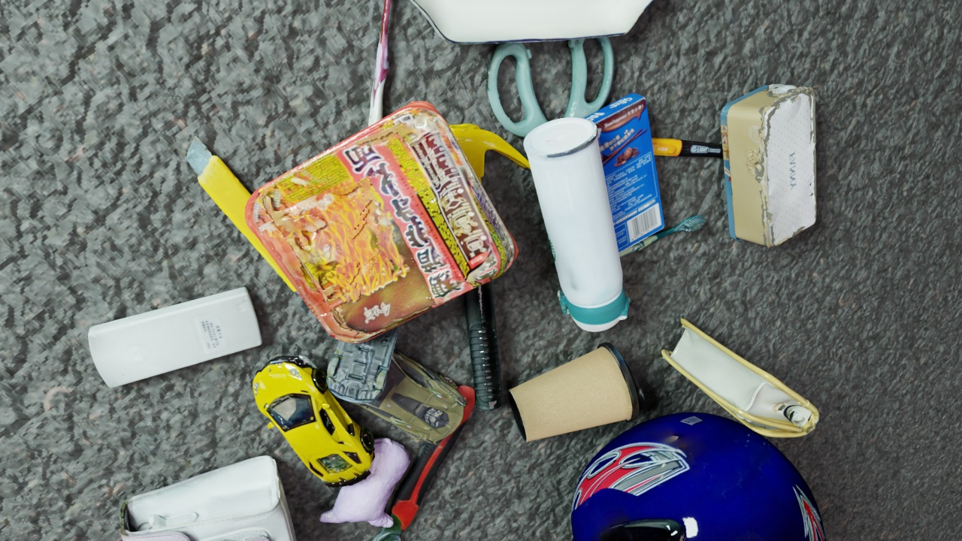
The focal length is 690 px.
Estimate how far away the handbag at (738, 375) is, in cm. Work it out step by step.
Opposite edges: (676, 343), (811, 432)
Actual size across the line of sight ~ 19.1 cm
Apparent size = sqrt((811 - 676)**2 + (432 - 343)**2) = 162 px
Distance = focal length * actual size / apparent size = 690 * 19.1 / 162 = 81.4 cm
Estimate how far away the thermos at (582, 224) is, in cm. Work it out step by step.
Opposite edges: (556, 118), (605, 329)
Actual size across the line of sight ~ 21.4 cm
Apparent size = sqrt((605 - 556)**2 + (329 - 118)**2) = 217 px
Distance = focal length * actual size / apparent size = 690 * 21.4 / 217 = 68.0 cm
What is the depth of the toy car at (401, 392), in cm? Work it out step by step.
Opposite edges: (350, 402), (467, 402)
Actual size across the line of sight ~ 11.8 cm
Apparent size = 467 - 350 = 117 px
Distance = focal length * actual size / apparent size = 690 * 11.8 / 117 = 69.6 cm
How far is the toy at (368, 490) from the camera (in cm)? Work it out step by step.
Opposite edges: (395, 441), (336, 523)
Actual size across the line of sight ~ 10.7 cm
Apparent size = sqrt((395 - 336)**2 + (523 - 441)**2) = 101 px
Distance = focal length * actual size / apparent size = 690 * 10.7 / 101 = 73.1 cm
